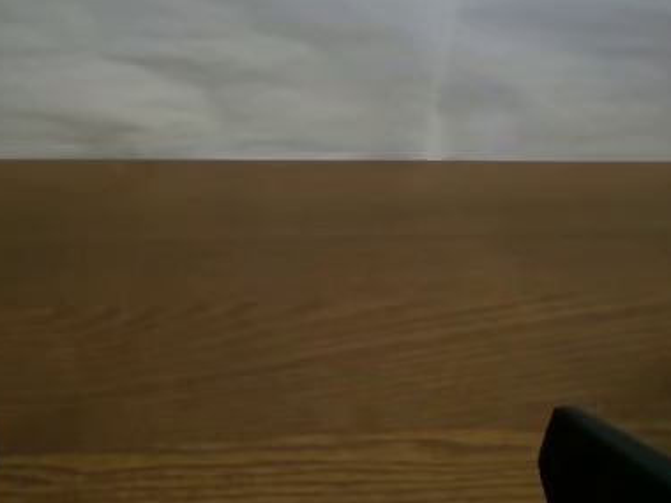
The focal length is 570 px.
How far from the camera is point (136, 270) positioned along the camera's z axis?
431 mm

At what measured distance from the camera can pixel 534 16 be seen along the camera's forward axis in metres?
0.62

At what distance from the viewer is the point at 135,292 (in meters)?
0.41

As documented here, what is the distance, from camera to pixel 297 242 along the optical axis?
0.49 m

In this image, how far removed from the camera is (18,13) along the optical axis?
0.51 metres

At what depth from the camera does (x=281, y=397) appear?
0.34 m

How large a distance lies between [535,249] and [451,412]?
23.2 centimetres

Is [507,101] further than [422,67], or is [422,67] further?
[507,101]

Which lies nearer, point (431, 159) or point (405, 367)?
point (405, 367)

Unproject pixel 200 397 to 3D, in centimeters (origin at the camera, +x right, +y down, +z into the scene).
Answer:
(-8.0, 8.6, 33.3)

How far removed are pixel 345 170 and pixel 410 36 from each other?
0.15 meters

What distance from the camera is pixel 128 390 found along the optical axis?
32.9 cm

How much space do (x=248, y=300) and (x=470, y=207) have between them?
0.27 m

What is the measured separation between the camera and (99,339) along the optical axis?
362 mm

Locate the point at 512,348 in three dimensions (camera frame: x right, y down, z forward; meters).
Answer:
(0.118, 0.065, 0.409)

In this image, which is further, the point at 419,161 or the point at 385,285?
the point at 419,161

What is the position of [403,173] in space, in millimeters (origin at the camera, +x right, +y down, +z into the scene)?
(73, -86, 644)

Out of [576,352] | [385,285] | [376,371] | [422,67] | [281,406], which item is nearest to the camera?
[281,406]

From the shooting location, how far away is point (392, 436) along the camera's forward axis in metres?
0.33

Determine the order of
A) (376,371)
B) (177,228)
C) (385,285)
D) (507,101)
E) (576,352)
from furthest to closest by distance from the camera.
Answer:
(507,101)
(177,228)
(385,285)
(576,352)
(376,371)

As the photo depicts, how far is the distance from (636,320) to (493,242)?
0.13 meters

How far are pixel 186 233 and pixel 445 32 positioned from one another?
1.139ft

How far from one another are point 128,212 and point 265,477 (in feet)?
1.00
